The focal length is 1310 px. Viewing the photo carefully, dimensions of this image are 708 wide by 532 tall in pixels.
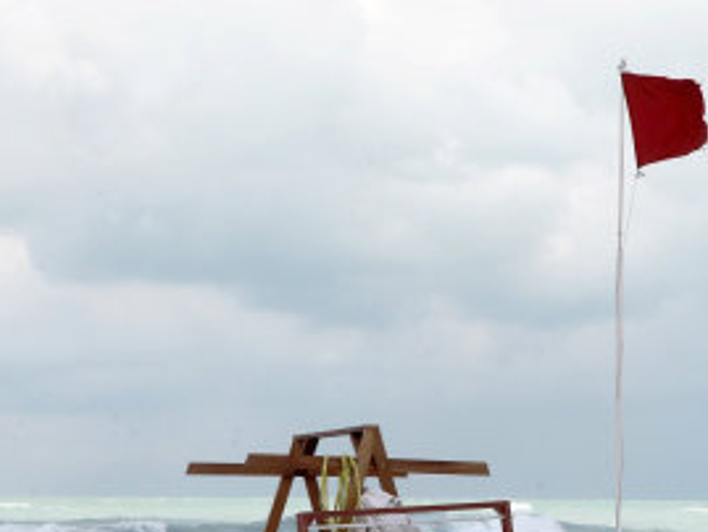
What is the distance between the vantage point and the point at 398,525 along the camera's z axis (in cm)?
796

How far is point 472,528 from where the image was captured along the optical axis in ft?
152

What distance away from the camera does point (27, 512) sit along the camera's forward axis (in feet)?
199

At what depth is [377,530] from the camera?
25.8 feet

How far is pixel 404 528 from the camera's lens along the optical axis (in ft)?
26.0

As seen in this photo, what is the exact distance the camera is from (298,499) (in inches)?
2215

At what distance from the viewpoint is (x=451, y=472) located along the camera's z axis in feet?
28.9
